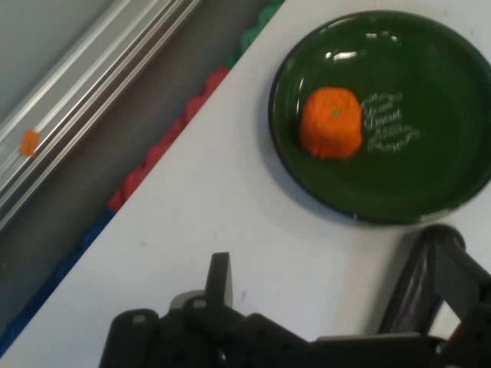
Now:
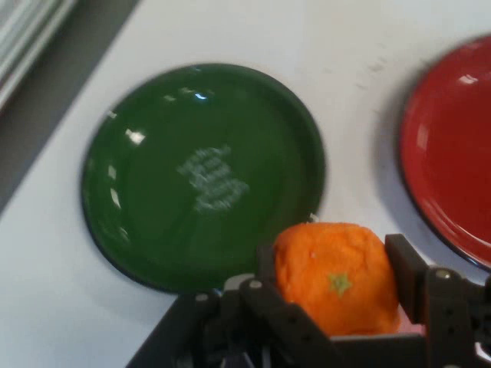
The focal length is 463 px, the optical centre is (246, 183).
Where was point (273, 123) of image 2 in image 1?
[449, 79]
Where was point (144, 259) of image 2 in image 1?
[316, 183]
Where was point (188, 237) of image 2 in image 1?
[356, 171]
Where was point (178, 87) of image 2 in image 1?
[359, 34]
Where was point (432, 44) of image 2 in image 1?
out of view
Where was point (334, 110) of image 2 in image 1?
out of view
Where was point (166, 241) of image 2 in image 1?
[336, 171]
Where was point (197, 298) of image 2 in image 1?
on the gripper
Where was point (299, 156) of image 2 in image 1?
[474, 112]
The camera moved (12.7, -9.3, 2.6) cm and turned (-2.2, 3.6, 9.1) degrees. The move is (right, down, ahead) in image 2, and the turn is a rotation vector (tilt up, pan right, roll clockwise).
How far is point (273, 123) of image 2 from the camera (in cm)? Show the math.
In image 1: (449, 79)
Lens distortion: small
With the camera's turn undone = (449, 79) rotated by (2.2, -3.6, -9.1) degrees = (397, 35)
Parallax in x = 397 − 273 = 124 px
Pixels from centre = 397 − 246 = 151 px
Depth = (focal length × move right − pixels from centre × move ahead) / parallax = (463 × 12.7 − 151 × 2.6) / 124 = (5880.1 − 392.6) / 124 = 5487.5 / 124 = 44.3 cm
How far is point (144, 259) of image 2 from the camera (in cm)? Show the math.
In image 1: (316, 183)
Lens distortion: small
With the camera's turn undone = (316, 183) rotated by (2.2, -3.6, -9.1) degrees = (284, 157)
Parallax in x = 284 − 144 = 140 px
Pixels from centre = 284 − 246 = 38 px
Depth = (focal length × move right − pixels from centre × move ahead) / parallax = (463 × 12.7 − 38 × 2.6) / 140 = (5880.1 − 98.8) / 140 = 5781.3 / 140 = 41.3 cm
